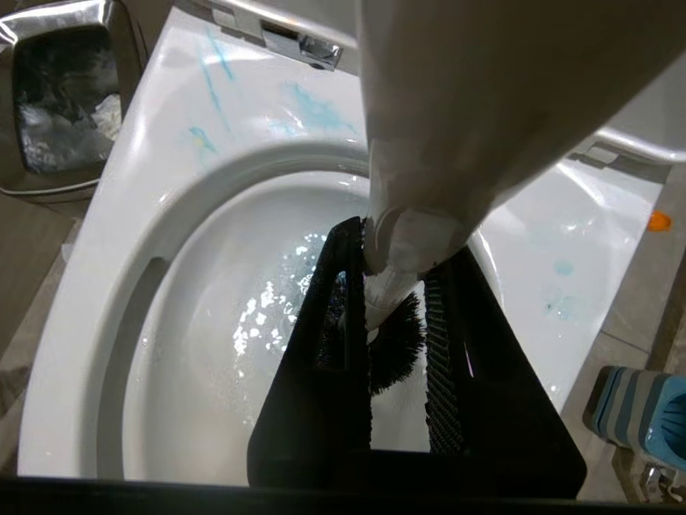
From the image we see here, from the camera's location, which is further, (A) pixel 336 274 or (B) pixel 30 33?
(B) pixel 30 33

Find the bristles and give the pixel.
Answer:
(397, 342)

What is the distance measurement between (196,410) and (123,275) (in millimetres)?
164

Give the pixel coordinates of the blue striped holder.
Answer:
(674, 421)

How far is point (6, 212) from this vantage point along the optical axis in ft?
2.19

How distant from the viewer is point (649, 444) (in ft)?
1.74

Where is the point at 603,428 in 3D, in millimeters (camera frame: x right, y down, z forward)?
(359, 236, 630)

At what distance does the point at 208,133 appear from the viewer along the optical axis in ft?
1.17

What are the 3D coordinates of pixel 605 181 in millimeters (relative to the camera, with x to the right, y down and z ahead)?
(192, -56, 334)

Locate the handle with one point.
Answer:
[459,107]

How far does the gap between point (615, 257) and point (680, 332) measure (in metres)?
0.45

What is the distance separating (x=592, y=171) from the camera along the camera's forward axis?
336 mm

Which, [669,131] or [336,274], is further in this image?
[669,131]

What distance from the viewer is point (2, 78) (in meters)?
0.49

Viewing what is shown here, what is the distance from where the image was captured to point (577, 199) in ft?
1.10

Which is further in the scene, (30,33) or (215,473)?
(30,33)

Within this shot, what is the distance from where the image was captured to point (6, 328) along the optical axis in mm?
757

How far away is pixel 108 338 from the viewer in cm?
35.1

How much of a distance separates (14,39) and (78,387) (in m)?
0.42

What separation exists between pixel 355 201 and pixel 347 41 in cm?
14.8
